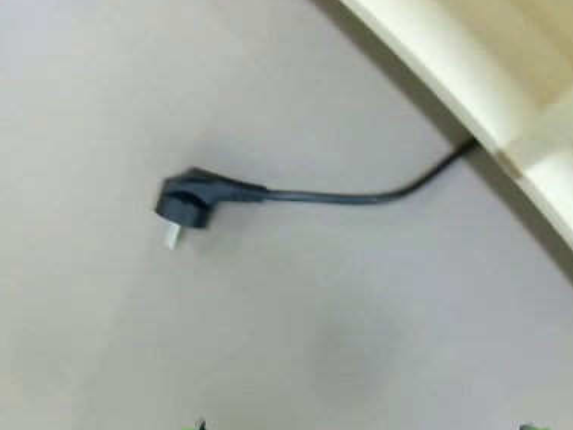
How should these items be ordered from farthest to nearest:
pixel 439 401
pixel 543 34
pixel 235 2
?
pixel 235 2 → pixel 439 401 → pixel 543 34

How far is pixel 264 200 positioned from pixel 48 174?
16.7 centimetres

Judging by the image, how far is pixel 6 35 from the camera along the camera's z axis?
0.41m

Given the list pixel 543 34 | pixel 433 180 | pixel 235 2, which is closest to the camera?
pixel 543 34

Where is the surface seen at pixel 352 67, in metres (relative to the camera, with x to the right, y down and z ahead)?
(0.045, -0.106, 0.384)

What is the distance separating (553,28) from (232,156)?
0.23 m

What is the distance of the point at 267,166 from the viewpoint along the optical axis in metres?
0.38

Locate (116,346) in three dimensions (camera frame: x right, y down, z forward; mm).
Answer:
(-119, 88, 363)

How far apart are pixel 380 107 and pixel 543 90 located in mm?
116

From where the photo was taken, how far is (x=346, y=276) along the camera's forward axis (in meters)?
0.36

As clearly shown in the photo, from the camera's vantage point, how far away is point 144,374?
14.12 inches

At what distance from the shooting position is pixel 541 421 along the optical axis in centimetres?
33.6

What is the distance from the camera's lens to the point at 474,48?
305 mm

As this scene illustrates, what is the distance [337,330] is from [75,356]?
0.19 metres

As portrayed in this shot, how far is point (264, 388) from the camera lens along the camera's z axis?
0.35 meters

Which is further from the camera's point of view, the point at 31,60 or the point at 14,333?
the point at 31,60

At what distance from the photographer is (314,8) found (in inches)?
15.48

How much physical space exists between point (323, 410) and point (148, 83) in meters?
0.26

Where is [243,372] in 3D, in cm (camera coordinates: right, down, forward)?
(-3.0, 10.4, 35.5)

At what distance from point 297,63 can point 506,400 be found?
278 mm

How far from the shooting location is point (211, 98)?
38.7cm

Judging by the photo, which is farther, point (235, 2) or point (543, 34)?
point (235, 2)
